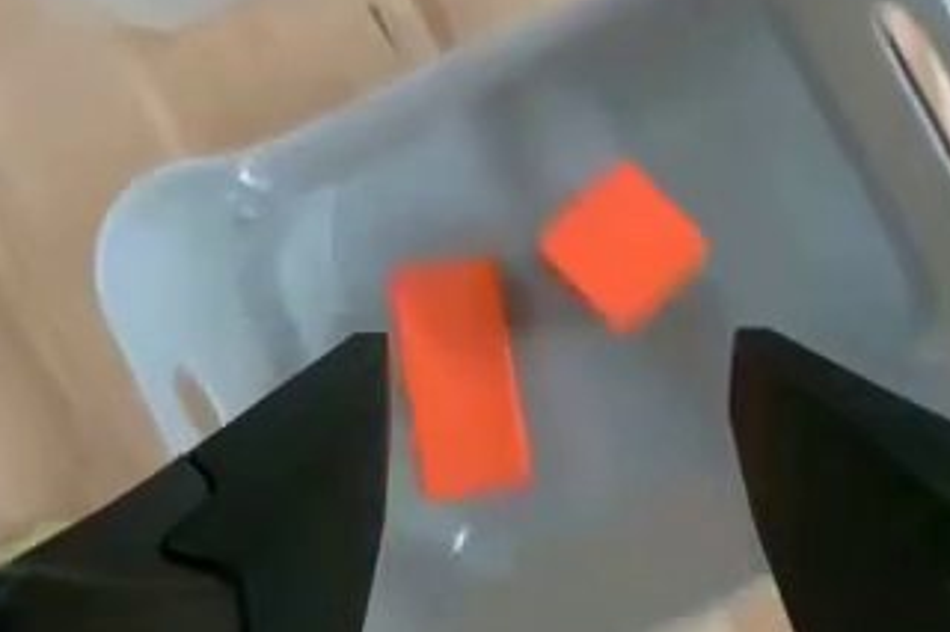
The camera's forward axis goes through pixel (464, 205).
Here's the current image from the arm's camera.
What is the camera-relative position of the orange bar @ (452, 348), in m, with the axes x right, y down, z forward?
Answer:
-0.008, 0.039, 0.258
